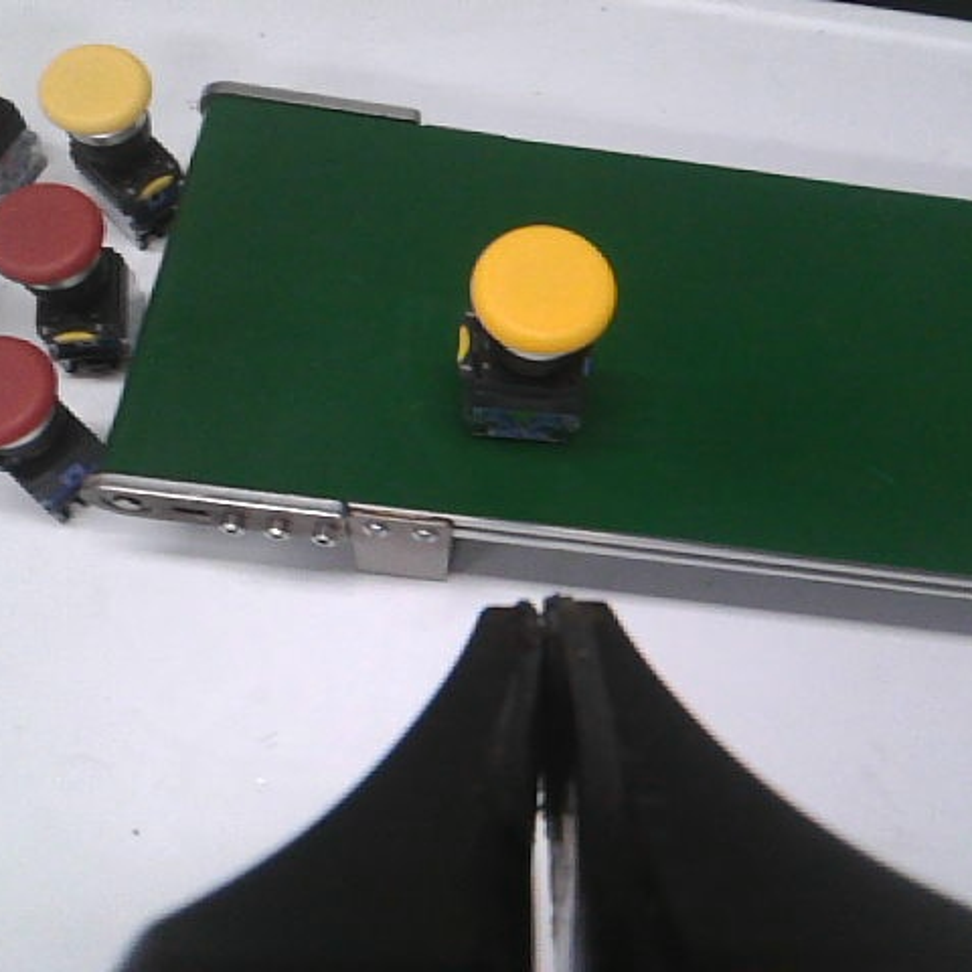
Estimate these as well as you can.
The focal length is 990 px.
Q: I'm curious how wide the yellow button at x=543, y=288 is.
A. 191 millimeters
B. 87 millimeters
C. 40 millimeters
D. 18 millimeters
A: C
Q: Roughly how far is the green conveyor belt at x=867, y=375 from the yellow button at x=543, y=288 in the actual scene?
A. 85 millimeters
B. 137 millimeters
C. 52 millimeters
A: B
Q: What's nearer the camera in this picture, the yellow button at x=543, y=288 or the green conveyor belt?
A. the yellow button
B. the green conveyor belt
A: A
